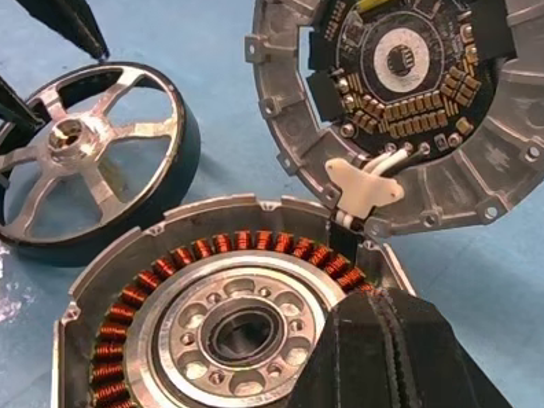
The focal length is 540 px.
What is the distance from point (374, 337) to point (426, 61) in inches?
3.54

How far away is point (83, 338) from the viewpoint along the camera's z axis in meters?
0.150

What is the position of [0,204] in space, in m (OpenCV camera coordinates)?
(-0.109, 0.000, 0.225)

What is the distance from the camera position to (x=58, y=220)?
22.9 centimetres

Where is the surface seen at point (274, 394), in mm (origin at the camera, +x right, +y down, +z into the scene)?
(0, 48, 133)

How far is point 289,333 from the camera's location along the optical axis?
145 mm

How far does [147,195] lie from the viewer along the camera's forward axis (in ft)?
0.642

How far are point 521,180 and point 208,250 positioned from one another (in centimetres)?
9.4

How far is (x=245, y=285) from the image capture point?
16.0 cm

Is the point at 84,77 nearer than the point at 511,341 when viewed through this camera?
No

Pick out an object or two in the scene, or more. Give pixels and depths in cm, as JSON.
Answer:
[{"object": "lid", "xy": [429, 69], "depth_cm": 14.2}, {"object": "motor housing", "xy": [224, 383], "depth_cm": 13.6}]

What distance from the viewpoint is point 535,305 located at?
17.9 cm

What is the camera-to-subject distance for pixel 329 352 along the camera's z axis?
7.4 centimetres

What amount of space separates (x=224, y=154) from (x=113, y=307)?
0.349 feet

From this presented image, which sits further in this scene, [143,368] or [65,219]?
[65,219]

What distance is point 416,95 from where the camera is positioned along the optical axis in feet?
0.476

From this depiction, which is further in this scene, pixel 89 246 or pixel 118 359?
pixel 89 246

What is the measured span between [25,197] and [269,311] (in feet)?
0.451
